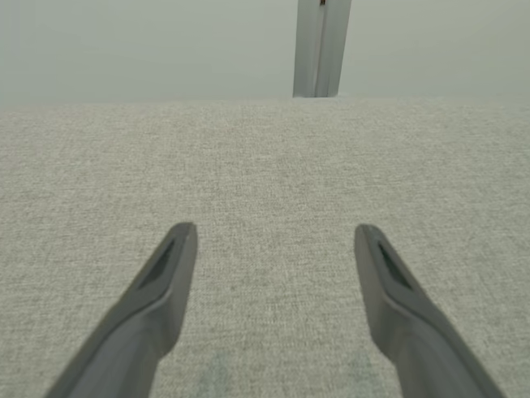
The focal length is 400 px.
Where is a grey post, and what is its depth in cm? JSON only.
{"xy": [321, 18], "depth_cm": 58.7}
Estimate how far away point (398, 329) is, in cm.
8.0
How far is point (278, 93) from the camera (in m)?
0.651
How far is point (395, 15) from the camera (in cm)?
59.5
